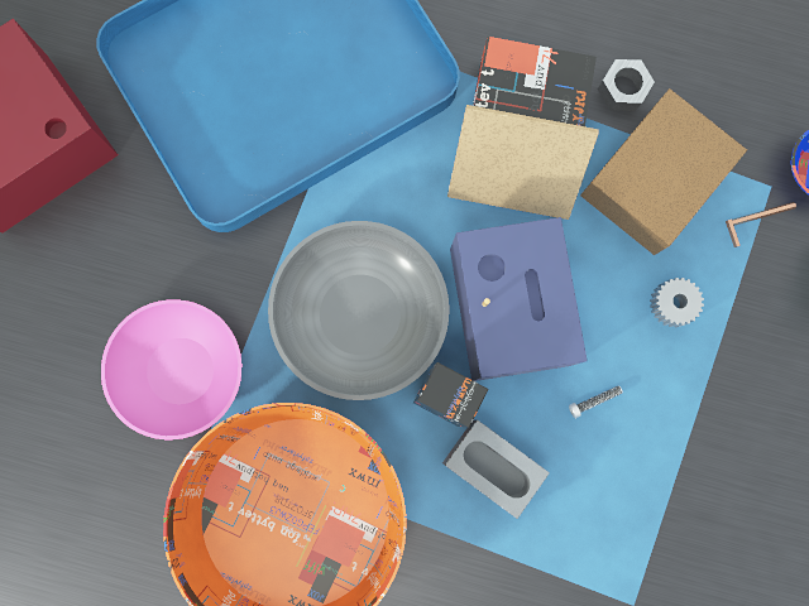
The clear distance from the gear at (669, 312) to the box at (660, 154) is 1.0 inches.
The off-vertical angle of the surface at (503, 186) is 37 degrees.
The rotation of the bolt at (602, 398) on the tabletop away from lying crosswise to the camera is 24 degrees.
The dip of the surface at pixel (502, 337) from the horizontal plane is 0 degrees.
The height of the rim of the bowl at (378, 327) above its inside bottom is 1.4 inches.
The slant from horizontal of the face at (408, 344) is 27 degrees.
